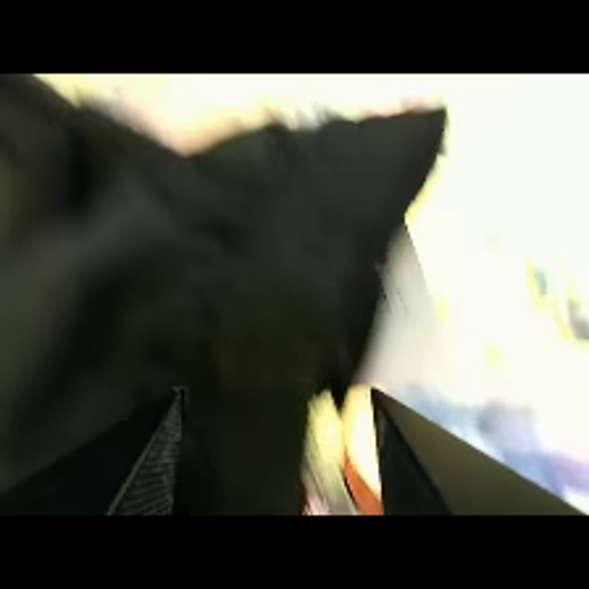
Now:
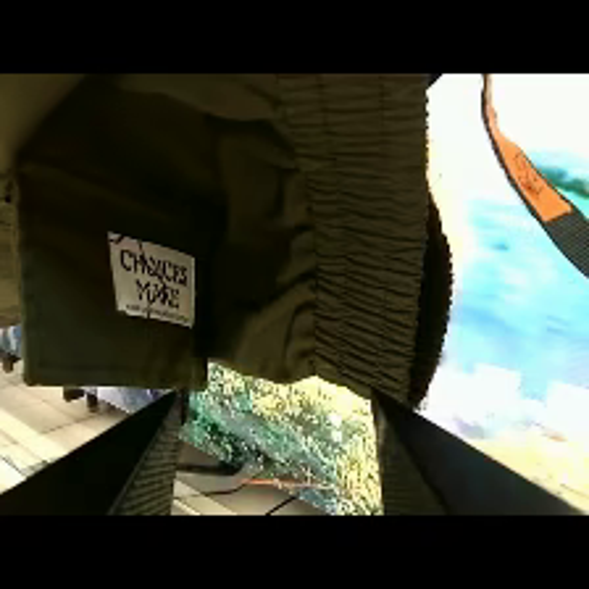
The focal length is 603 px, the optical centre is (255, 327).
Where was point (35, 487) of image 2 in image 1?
on the gripper
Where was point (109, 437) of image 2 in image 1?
on the gripper
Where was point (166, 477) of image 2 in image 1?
on the gripper
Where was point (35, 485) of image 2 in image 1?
on the gripper
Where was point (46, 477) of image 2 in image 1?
on the gripper
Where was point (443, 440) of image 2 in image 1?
on the gripper
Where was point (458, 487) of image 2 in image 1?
on the gripper
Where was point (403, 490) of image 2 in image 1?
on the gripper
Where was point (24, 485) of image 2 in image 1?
on the gripper
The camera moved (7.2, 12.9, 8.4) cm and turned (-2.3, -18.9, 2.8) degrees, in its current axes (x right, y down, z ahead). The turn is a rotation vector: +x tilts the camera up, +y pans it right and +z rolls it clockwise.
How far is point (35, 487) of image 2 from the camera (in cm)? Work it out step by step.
Same point in image 1: it moves with the camera, so can't triangulate
Depth by eye ≈ 10.9 cm
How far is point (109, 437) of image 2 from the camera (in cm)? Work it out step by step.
Same point in image 1: it moves with the camera, so can't triangulate
Depth by eye ≈ 13.2 cm
